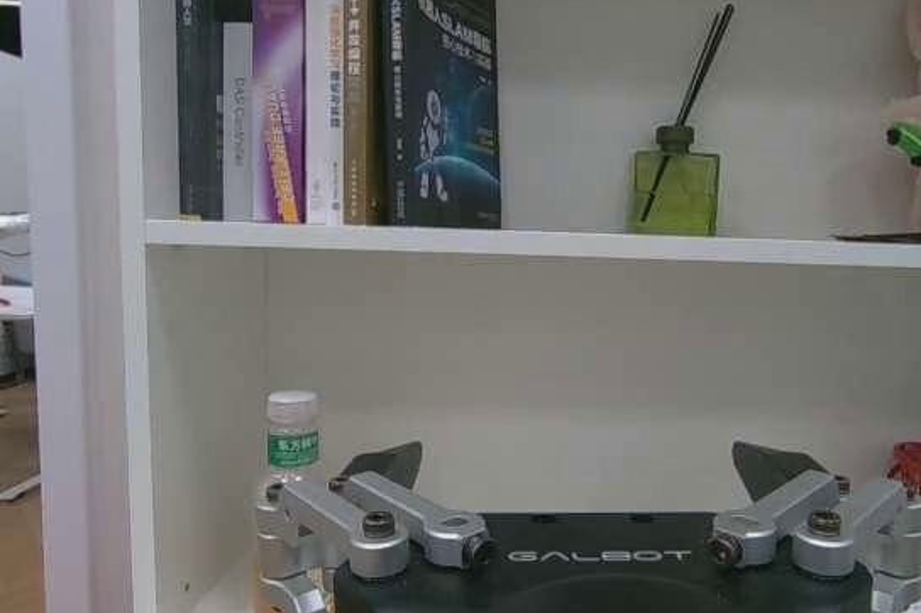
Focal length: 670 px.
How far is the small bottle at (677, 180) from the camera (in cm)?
71.8
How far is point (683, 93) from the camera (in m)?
0.733
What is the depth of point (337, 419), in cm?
76.0
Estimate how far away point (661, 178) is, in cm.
70.5
